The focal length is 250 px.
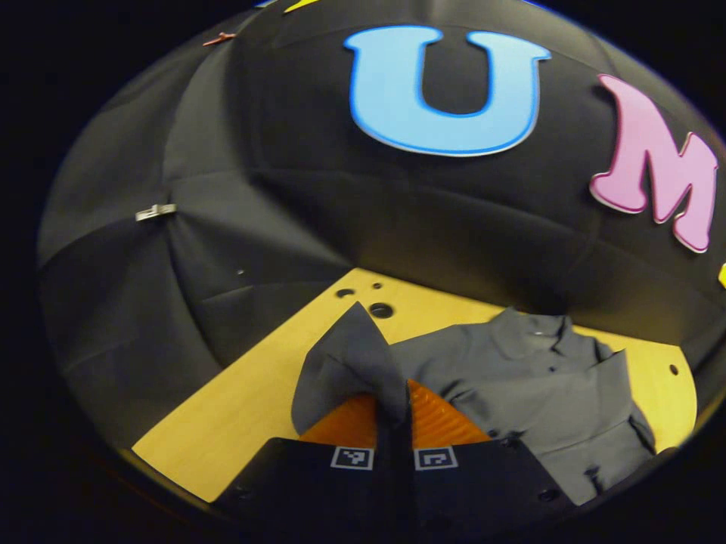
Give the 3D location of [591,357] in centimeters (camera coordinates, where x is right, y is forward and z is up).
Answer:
(43.3, 28.1, -19.0)

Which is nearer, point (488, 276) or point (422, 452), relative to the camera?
point (422, 452)

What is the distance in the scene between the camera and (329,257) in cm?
61.9

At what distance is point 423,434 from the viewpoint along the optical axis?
76 mm

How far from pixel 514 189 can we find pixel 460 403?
1.188 ft

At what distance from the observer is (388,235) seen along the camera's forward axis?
48.5cm

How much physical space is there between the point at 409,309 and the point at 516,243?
0.256 meters

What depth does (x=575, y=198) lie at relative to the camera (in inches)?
9.73

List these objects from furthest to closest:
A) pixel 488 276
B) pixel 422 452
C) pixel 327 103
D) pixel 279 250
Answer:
pixel 279 250
pixel 488 276
pixel 327 103
pixel 422 452

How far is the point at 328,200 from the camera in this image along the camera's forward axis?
1.596 feet

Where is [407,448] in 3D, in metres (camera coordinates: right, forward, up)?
(0.014, 0.066, -0.075)

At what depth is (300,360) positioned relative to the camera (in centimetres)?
34.8

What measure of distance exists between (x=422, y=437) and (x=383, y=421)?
0.079ft

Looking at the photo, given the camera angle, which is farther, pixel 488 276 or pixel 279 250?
pixel 279 250

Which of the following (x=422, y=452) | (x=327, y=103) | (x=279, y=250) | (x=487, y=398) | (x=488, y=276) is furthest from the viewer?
(x=279, y=250)

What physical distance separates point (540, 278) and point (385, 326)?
1.045 feet

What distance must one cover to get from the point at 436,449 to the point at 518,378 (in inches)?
12.55

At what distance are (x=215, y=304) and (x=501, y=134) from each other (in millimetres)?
762

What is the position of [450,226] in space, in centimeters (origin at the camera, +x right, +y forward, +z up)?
(15.2, 40.0, 9.3)

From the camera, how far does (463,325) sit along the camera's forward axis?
39.6cm

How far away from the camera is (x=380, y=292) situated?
541 mm

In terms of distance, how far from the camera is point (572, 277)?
32.9 centimetres

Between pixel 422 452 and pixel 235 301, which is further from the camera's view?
pixel 235 301
